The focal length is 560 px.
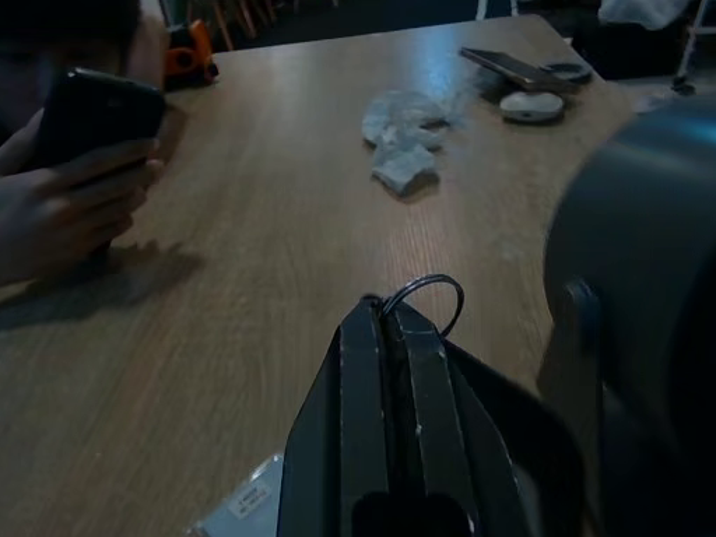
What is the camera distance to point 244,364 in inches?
13.19

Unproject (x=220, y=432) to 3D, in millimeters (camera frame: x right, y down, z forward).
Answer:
(-72, 86, 296)

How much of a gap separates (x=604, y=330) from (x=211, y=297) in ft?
0.894

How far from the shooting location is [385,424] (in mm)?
72

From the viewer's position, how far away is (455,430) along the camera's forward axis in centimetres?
7.1

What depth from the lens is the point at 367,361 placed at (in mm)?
83

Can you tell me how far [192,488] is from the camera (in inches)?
10.62

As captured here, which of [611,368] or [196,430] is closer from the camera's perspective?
[611,368]

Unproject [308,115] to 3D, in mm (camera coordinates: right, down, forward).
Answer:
(-57, -176, 646)

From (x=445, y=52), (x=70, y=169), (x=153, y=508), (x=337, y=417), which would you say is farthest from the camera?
(x=445, y=52)

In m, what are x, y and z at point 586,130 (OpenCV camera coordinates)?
(0.217, -0.131, 0.538)

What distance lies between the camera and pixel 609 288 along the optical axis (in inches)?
7.62

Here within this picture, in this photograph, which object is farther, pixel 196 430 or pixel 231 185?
pixel 231 185

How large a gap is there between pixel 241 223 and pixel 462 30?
55.4cm

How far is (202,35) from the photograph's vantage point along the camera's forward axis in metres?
0.797

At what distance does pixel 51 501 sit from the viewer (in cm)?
27.3

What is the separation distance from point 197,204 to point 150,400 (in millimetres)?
232

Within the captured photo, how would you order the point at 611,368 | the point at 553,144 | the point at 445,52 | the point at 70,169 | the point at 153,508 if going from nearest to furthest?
the point at 611,368, the point at 153,508, the point at 70,169, the point at 553,144, the point at 445,52

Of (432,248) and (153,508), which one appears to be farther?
(432,248)

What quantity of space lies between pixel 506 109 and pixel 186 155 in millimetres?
340

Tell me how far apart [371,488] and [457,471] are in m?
0.010

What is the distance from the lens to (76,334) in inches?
14.96

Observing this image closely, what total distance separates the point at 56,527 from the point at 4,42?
0.429 m
